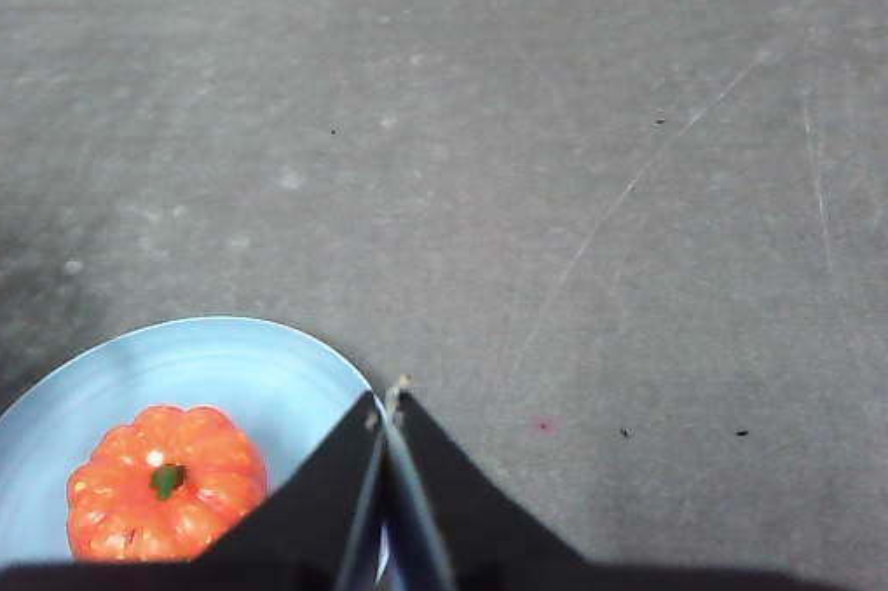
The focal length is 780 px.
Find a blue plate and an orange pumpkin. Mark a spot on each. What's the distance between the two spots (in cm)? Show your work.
Blue plate: at (276, 379), depth ≈ 39.6 cm
Orange pumpkin: at (171, 478), depth ≈ 30.0 cm
Gap across the image ≈ 3.5 cm
Depth gap = 39.6 - 30.0 = 9.6 cm
Distance = sqrt(gap across the image^2 + depth gap^2) = sqrt(3.5^2 + 9.6^2) = 10.2 cm
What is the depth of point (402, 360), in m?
0.407
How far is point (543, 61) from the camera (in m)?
0.589
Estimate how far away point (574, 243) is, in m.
0.455
